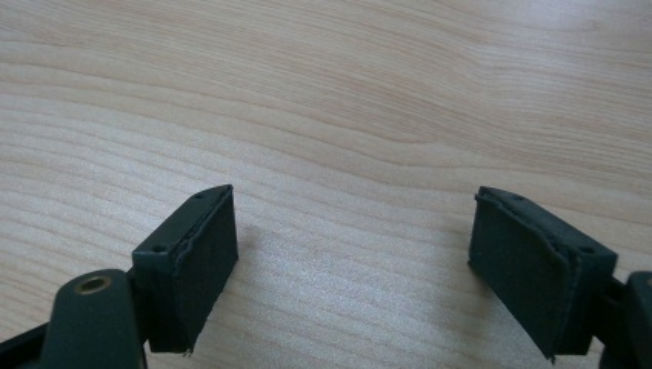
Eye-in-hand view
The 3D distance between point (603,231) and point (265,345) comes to 11cm.
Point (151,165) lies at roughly 12cm from the camera.
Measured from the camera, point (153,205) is 11cm away.
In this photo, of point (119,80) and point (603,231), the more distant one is point (119,80).
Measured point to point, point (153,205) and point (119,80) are 6cm apart.
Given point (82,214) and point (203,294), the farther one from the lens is point (82,214).
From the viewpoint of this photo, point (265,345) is 9cm away.
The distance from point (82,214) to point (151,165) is 3cm.
